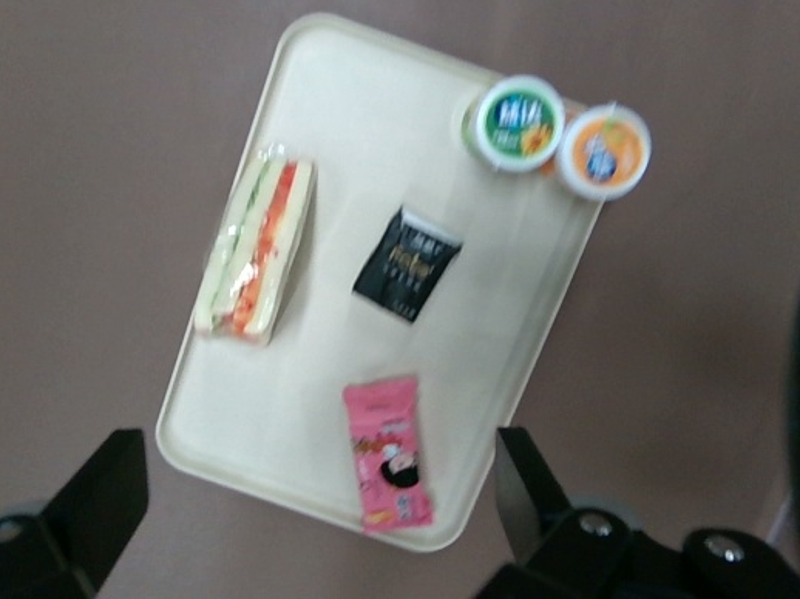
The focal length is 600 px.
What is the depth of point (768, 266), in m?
0.458
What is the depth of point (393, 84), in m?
0.444
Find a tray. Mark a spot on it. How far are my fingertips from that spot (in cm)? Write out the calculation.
Where the fingertips would meet: at (326, 433), depth ≈ 15.5 cm
Tray: at (326, 90), depth ≈ 44.6 cm
Forward = object depth - fingertip depth = 44.6 - 15.5 = 29.1 cm
Right of the fingertips ≈ -1.8 cm
Down from the fingertips ≈ -15.7 cm
Distance = √(forward² + right² + down²) = √(29.1² + (-1.8)² + (-15.7)²) = 33.1 cm
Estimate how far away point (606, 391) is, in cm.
47.8
